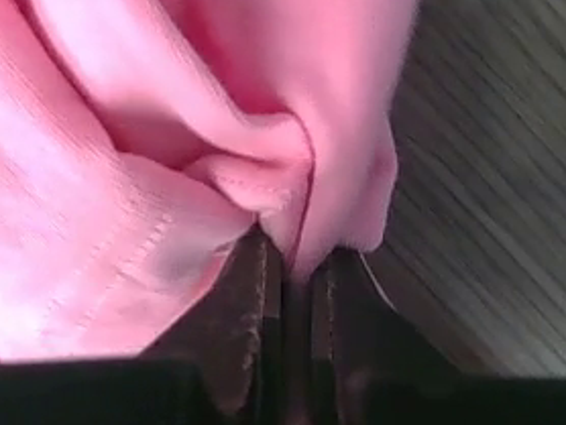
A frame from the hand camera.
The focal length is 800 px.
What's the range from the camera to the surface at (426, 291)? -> 15.4 cm or so.
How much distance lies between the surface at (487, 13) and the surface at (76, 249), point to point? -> approx 7.5 cm
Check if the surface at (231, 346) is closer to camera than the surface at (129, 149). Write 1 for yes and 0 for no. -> 1
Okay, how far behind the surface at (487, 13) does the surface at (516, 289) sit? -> 2.6 cm farther.
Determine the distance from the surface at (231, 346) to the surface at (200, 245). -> I'd say 3.8 cm.
